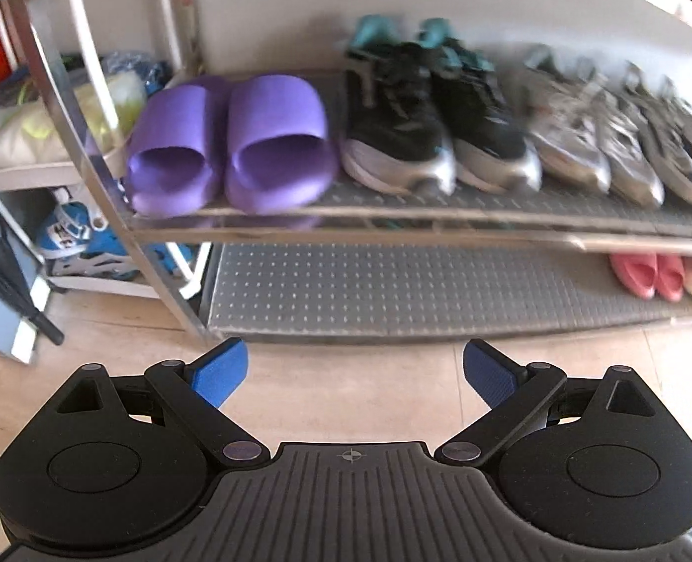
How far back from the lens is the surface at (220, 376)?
0.114 metres
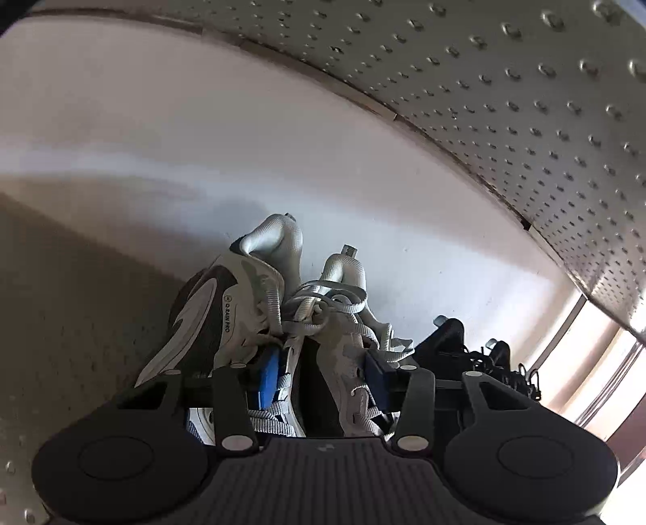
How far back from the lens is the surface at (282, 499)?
0.041 metres
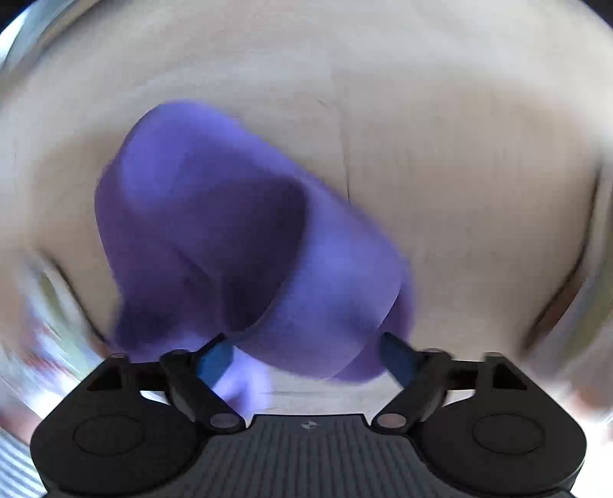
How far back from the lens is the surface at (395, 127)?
0.163 metres
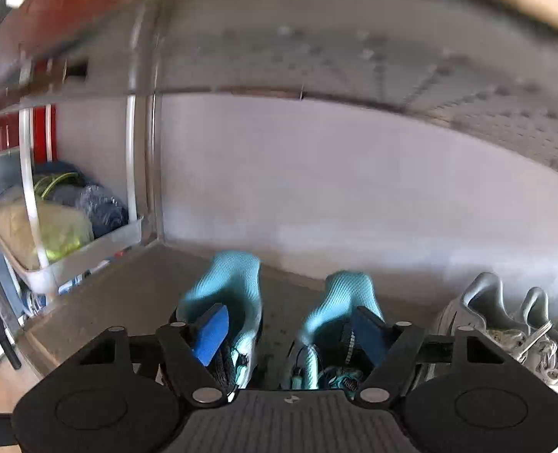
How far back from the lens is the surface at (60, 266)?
0.304 metres
